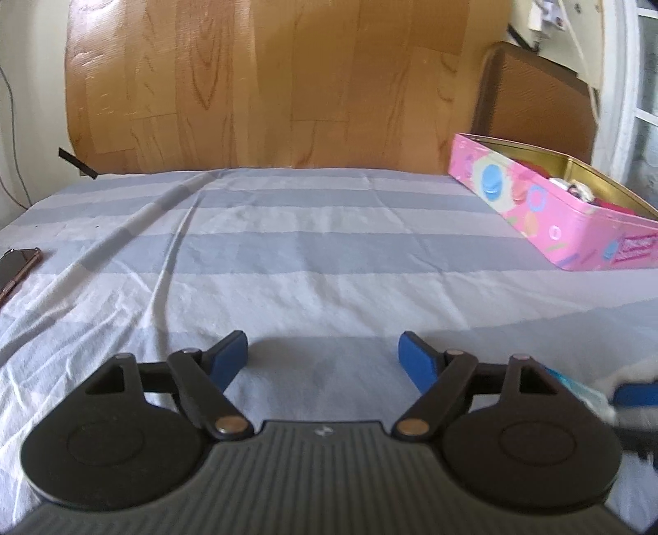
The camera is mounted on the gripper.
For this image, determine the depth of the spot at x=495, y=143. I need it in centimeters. 43.6 centimeters.
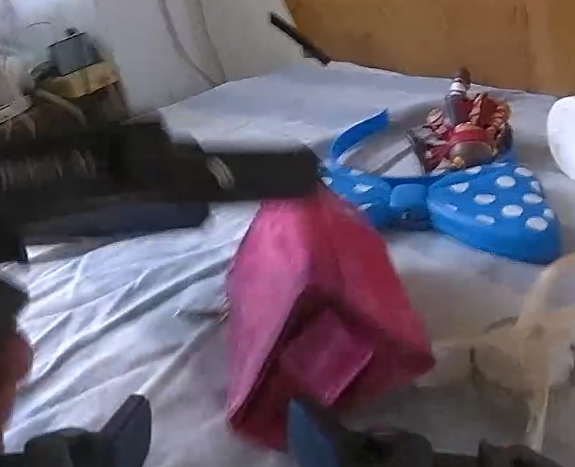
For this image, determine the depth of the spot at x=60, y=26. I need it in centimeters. 75.7 centimeters.
